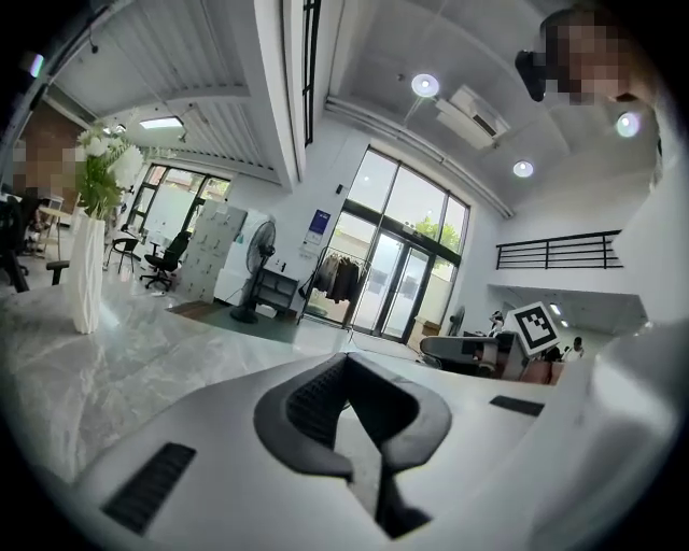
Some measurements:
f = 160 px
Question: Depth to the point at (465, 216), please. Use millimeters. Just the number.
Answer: 4284

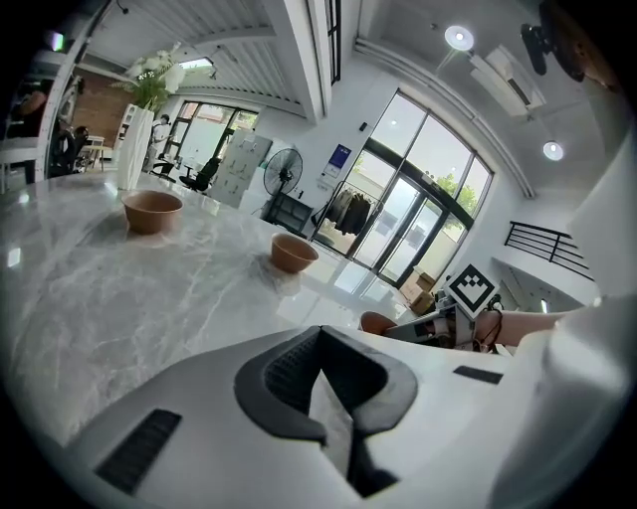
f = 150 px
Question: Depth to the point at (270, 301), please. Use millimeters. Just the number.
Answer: 224

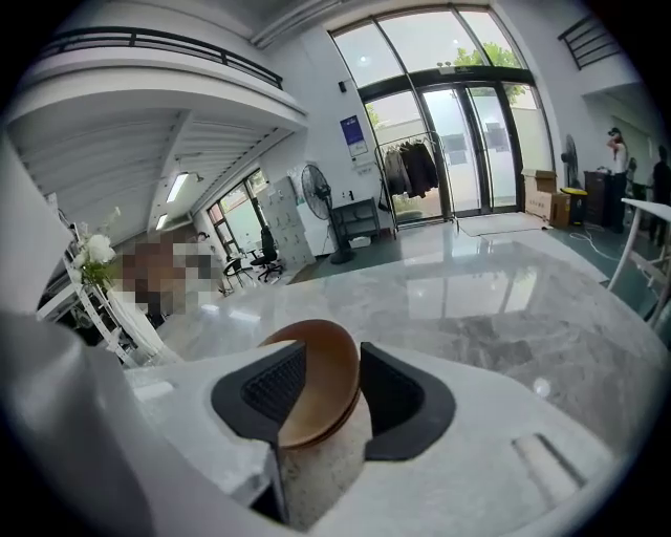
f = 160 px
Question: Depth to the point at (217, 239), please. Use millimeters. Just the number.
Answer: 4941

